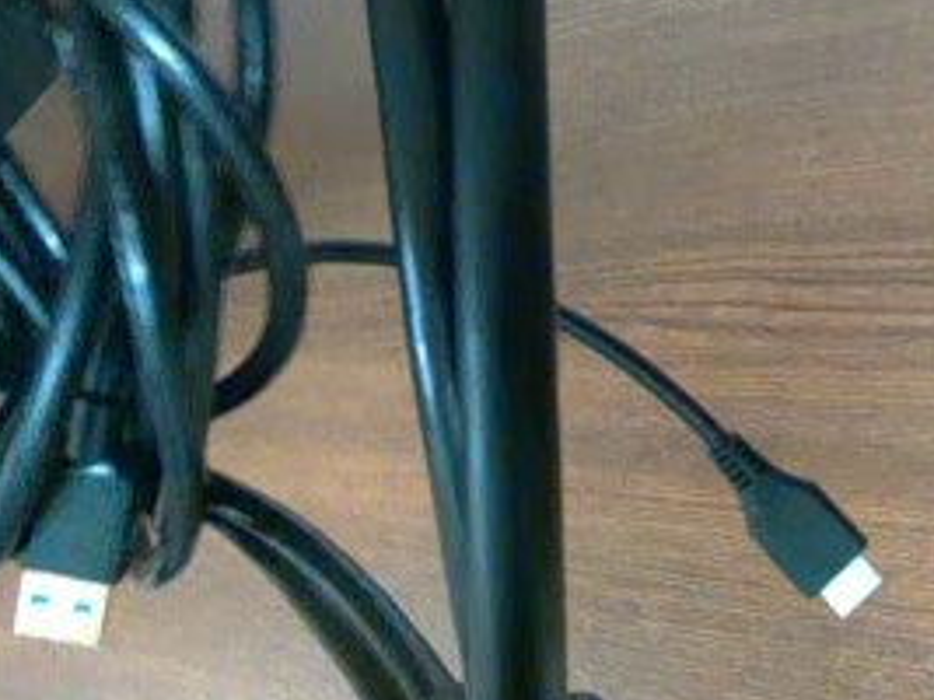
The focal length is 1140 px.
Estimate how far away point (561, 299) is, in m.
0.505
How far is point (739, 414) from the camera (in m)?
0.429
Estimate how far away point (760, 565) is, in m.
0.398
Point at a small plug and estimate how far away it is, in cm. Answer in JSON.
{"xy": [75, 558], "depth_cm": 18.5}
